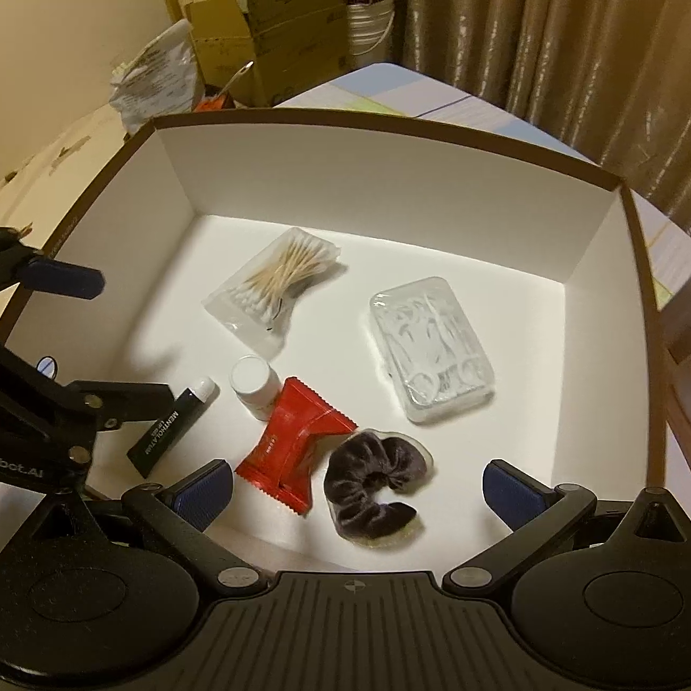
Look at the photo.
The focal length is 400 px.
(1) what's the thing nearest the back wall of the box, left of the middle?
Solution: a bag of cotton swabs
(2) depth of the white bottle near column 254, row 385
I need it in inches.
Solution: Approx. 8.6in.
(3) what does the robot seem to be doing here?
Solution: it looks like it's about to pick up or sort small items in a white box.
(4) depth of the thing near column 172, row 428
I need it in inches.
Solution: Approx. 9.8in.
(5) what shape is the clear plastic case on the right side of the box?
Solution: it's a flat rectangle with rounded corners.
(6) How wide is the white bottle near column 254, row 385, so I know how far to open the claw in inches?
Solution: Approx. 1.3in.
